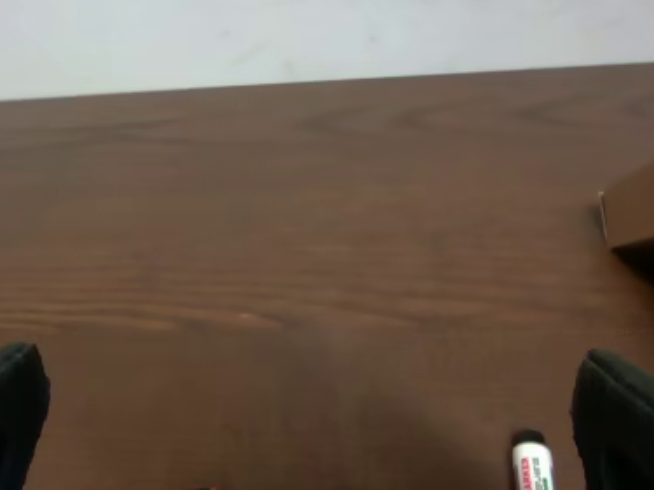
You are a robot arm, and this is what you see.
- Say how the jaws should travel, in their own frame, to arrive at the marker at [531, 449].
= 97 mm right / 136 mm down / 93 mm forward.
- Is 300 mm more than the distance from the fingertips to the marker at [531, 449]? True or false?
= True.
